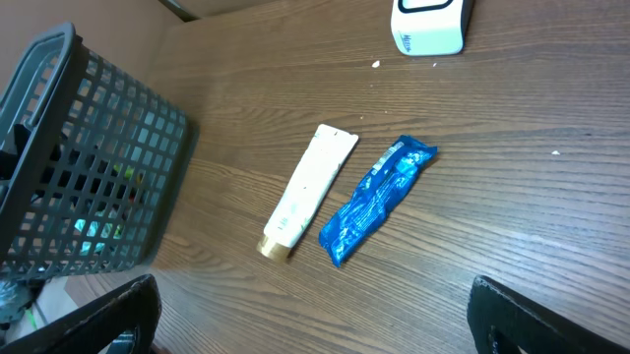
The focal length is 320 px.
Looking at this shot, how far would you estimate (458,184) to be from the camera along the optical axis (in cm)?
37.7

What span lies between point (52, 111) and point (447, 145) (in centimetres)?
55.9

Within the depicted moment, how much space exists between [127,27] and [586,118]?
42.32 inches

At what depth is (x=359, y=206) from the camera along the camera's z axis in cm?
40.7

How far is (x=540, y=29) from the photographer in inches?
14.79

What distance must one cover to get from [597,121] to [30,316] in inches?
155.43

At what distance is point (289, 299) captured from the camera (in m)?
0.458

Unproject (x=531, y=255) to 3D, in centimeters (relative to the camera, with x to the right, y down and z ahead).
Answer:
(22.0, 8.0, 31.8)

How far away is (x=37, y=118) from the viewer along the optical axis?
0.454m

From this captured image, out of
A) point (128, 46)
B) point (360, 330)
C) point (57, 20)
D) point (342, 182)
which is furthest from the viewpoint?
point (128, 46)

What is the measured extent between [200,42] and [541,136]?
0.791 m

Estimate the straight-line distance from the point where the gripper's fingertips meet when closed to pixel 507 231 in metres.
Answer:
0.318

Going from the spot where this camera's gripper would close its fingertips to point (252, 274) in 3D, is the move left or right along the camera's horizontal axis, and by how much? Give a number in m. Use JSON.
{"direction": "left", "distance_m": 0.095}

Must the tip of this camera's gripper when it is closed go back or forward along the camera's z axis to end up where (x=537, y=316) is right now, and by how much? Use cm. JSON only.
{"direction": "back", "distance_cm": 2.8}

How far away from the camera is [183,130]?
2.179ft

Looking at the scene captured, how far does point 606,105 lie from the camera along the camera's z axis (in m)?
0.320

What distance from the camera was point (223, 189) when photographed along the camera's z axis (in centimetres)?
60.7

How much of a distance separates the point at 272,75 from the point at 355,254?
1.278 ft

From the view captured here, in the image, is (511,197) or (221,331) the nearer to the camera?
(511,197)

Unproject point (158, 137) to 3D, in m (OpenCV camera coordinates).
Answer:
(-0.299, -0.075, 0.620)

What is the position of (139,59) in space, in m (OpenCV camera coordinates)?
(-0.519, -0.348, 0.950)

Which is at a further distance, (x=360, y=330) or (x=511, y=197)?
(x=360, y=330)

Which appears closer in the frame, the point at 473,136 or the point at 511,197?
the point at 511,197

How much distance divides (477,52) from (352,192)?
244mm

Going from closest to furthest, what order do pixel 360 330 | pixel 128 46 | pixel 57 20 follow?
pixel 360 330, pixel 57 20, pixel 128 46

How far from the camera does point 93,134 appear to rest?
20.72 inches

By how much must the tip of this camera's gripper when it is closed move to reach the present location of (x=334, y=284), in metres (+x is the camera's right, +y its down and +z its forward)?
(0.030, 0.111, 0.332)
